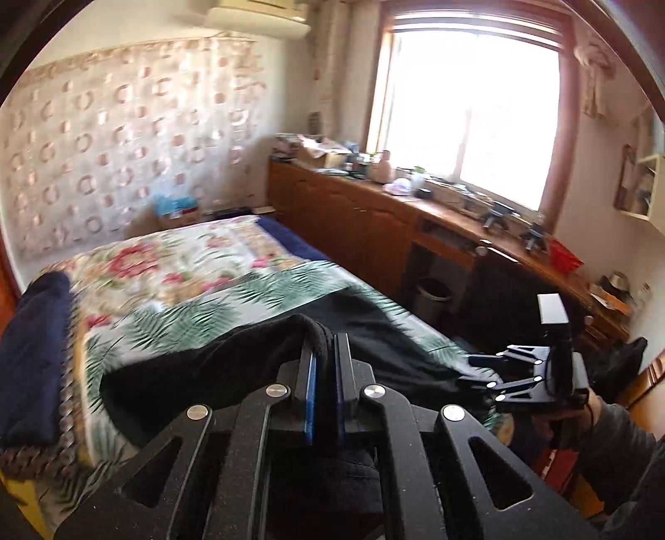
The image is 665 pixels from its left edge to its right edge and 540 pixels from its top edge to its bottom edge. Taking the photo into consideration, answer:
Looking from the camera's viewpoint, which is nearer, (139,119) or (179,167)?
(139,119)

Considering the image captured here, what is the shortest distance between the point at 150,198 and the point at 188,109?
0.745m

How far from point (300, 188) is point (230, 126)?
807mm

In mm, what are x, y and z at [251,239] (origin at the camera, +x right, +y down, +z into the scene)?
(-383, -200, 1275)

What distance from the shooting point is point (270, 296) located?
448 millimetres

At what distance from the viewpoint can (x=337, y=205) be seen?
1.700 m

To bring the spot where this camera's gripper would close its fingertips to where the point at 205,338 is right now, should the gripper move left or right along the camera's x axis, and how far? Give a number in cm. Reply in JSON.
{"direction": "left", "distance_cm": 17.6}

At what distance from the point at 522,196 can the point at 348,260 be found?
1286 millimetres

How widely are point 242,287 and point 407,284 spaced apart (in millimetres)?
1306

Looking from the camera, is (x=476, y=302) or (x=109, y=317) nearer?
(x=109, y=317)

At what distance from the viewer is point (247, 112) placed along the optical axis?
5.664 feet

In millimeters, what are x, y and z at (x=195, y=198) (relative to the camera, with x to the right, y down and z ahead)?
(-1059, -652, 1820)

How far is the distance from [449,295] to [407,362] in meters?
1.355

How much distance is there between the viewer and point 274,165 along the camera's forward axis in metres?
2.051

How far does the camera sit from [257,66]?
1.527 meters

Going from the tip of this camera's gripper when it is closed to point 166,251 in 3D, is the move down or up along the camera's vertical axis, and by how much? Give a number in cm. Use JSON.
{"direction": "up", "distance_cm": 16.2}

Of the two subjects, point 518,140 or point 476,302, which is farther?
point 518,140

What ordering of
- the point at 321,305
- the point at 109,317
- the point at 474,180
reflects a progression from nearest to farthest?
the point at 321,305 → the point at 109,317 → the point at 474,180

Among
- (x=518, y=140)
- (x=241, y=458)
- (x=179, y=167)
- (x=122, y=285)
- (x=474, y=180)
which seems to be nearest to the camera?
(x=241, y=458)

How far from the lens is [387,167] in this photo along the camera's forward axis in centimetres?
159.7

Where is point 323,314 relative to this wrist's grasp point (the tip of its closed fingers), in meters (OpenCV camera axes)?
(-0.003, 0.024, 0.289)

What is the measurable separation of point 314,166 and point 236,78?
103.6cm

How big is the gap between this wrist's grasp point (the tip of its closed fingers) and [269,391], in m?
0.056

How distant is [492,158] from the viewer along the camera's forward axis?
4.174ft

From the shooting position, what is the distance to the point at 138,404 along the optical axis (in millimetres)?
213

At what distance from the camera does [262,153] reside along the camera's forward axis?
6.594 feet

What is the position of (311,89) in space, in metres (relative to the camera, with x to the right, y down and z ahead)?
(-0.133, -1.767, 1.926)
